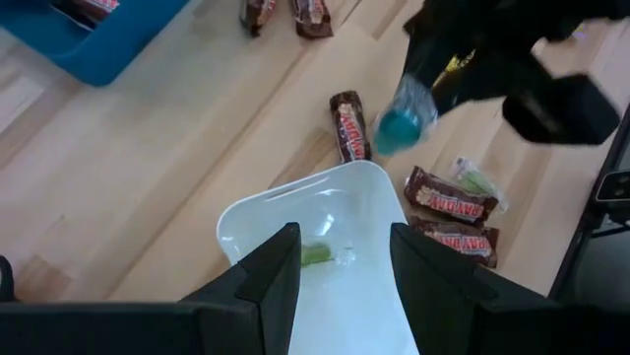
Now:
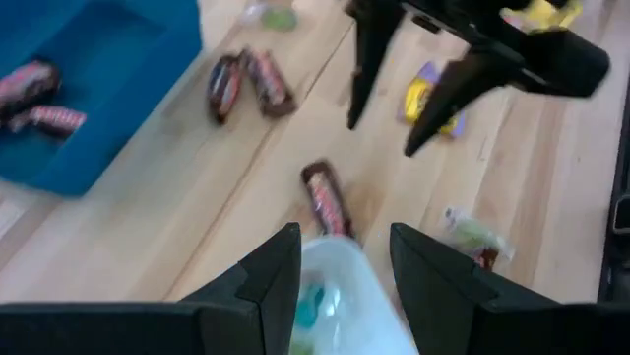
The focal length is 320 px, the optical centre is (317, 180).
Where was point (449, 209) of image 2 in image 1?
[460, 158]
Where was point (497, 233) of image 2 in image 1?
[498, 186]
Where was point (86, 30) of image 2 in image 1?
out of view
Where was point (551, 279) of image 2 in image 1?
[533, 233]
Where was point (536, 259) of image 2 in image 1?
[525, 215]
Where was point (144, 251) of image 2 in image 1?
[169, 151]
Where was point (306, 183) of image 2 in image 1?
[334, 111]
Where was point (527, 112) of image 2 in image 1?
hidden
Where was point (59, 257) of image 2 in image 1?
[83, 143]
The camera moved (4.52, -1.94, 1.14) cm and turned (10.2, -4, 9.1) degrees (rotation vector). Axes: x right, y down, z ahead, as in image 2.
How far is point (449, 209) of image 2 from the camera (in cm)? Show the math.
In image 1: (460, 158)
Lens distortion: small
Without the rotation = (460, 158) rotated by (-10.2, 4, -9.1) degrees = (486, 190)
Disparity in x = 486 − 449 = 37 px
Pixels from centre = 486 − 317 = 169 px
Depth = (focal length × move right − pixels from centre × move ahead) / disparity = (320 × 4.52 − 169 × 1.14) / 37 = (1446.4 − 192.66) / 37 = 1253.74 / 37 = 33.9 cm
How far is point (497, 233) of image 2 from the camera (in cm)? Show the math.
In image 1: (498, 186)
Lens distortion: small
Without the rotation = (498, 186) rotated by (-10.2, 4, -9.1) degrees = (534, 213)
Disparity in x = 534 − 497 = 37 px
Pixels from centre = 534 − 317 = 217 px
Depth = (focal length × move right − pixels from centre × move ahead) / disparity = (320 × 4.52 − 217 × 1.14) / 37 = (1446.4 − 247.38) / 37 = 1199.02 / 37 = 32.4 cm
